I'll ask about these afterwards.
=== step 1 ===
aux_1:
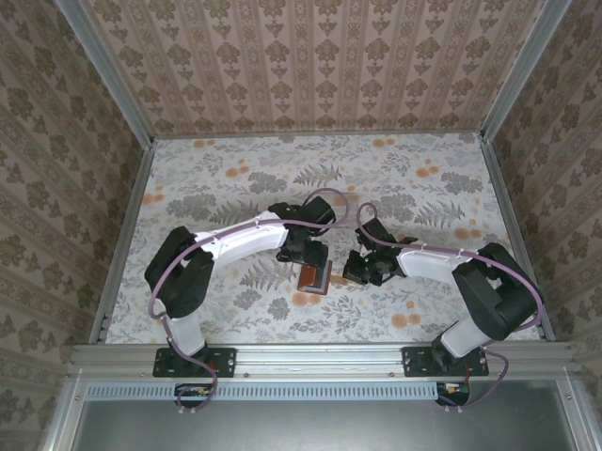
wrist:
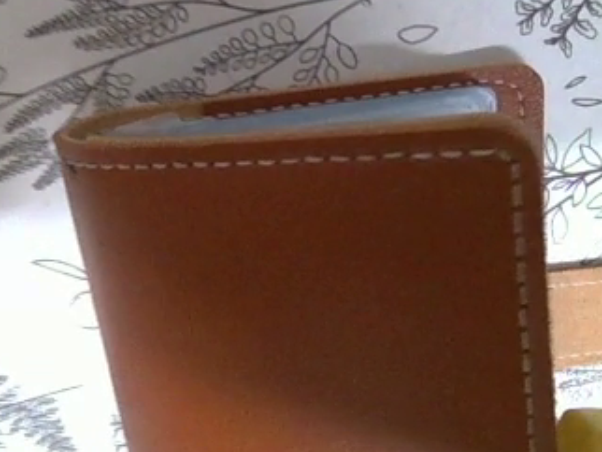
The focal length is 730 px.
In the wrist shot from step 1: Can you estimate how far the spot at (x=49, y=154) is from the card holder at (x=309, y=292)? 6.0 cm
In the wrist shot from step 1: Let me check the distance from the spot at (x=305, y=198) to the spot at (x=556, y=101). 7.1 cm
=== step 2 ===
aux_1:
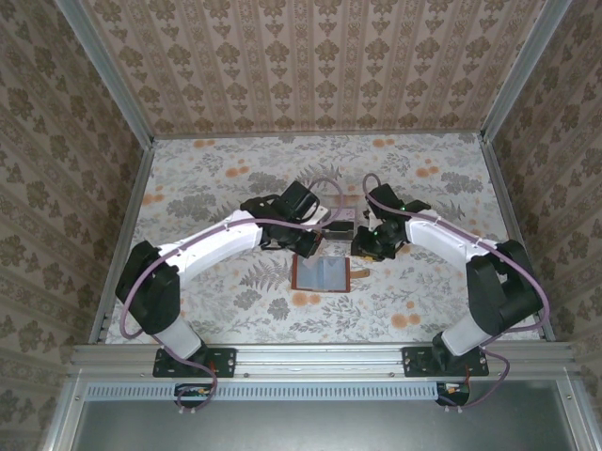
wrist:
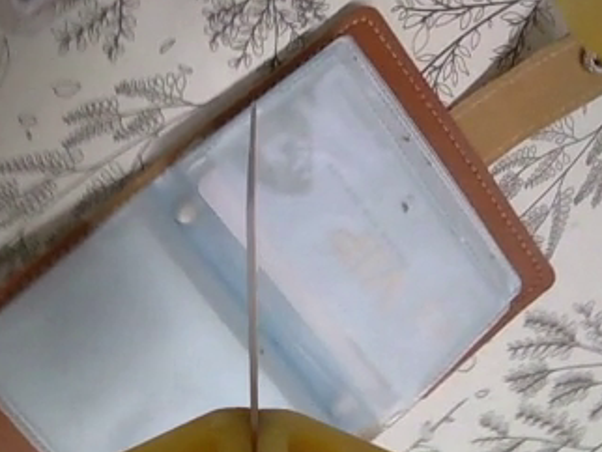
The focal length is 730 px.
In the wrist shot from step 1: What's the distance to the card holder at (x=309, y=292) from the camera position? 8.5 cm
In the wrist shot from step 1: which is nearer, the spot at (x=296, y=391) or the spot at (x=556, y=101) the spot at (x=296, y=391)
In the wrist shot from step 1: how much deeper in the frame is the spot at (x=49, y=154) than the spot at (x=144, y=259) 3.1 cm
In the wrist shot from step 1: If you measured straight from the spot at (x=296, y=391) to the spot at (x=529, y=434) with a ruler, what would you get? 2.7 cm
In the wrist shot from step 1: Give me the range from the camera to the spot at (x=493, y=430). 8.5 cm
